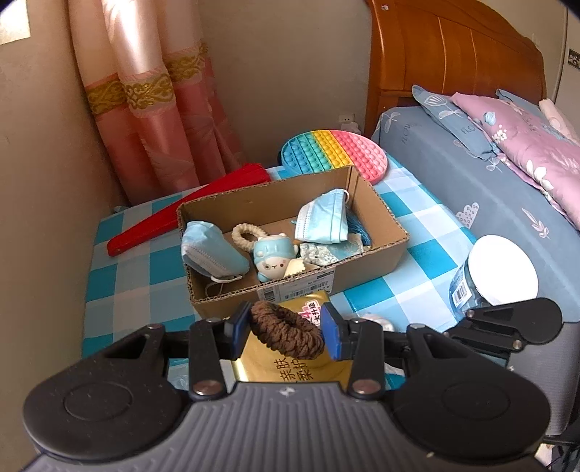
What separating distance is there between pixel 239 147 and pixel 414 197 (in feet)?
2.844

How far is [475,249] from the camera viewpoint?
0.241 m

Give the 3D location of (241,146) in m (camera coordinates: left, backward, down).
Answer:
(0.195, -1.109, -0.422)

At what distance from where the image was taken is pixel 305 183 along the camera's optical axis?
0.337 metres

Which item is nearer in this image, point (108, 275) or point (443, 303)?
point (443, 303)

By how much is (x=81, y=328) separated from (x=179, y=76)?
0.467 metres

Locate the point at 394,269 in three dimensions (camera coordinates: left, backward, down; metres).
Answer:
(-0.133, -0.315, 0.032)

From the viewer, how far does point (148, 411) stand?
47mm

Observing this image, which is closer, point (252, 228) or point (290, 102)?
point (252, 228)

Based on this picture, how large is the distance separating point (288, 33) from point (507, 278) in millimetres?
1053

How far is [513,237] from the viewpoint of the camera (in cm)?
53.4

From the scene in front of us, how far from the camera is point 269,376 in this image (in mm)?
183

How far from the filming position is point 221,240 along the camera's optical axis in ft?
0.863

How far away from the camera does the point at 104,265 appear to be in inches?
13.21

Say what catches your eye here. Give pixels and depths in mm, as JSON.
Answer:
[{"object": "open cardboard box", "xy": [373, 261], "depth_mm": 271}, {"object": "brown ruffled fabric scrunchie", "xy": [286, 330], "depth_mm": 124}]

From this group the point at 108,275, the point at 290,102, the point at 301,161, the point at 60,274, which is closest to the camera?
the point at 60,274

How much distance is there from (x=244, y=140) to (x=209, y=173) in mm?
545

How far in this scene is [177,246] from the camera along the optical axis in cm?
35.5
